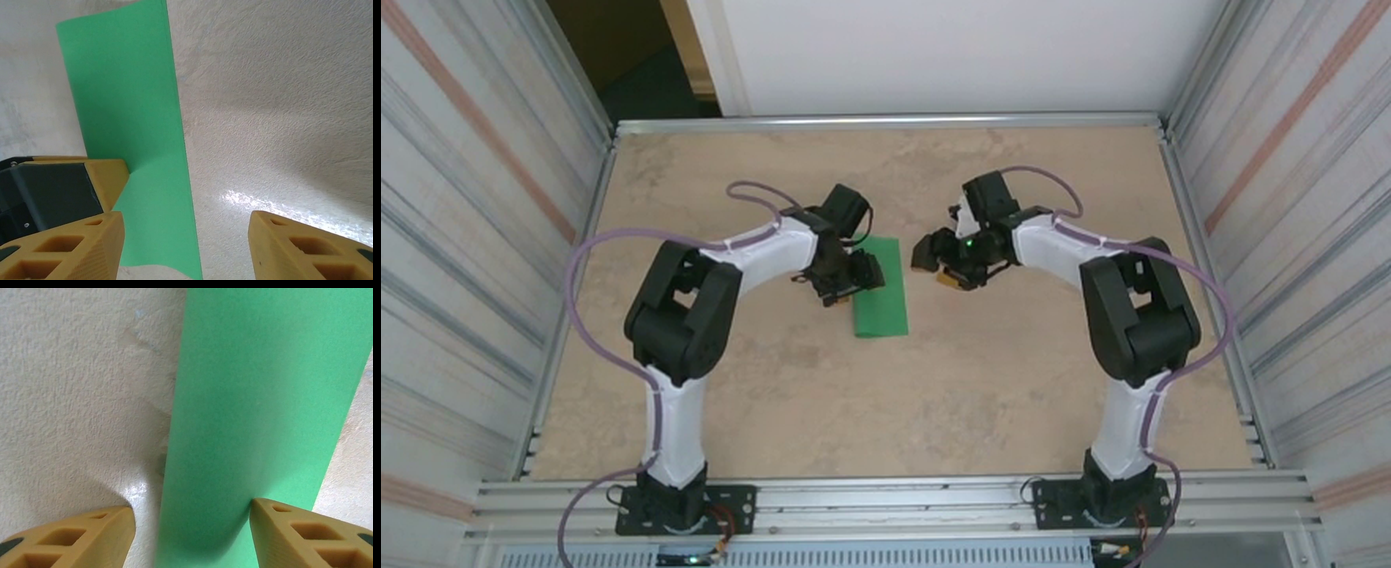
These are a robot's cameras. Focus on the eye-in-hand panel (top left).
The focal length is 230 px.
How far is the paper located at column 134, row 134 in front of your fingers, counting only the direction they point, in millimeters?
81 millimeters
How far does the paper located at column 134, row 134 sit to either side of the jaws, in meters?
left 0.039 meters
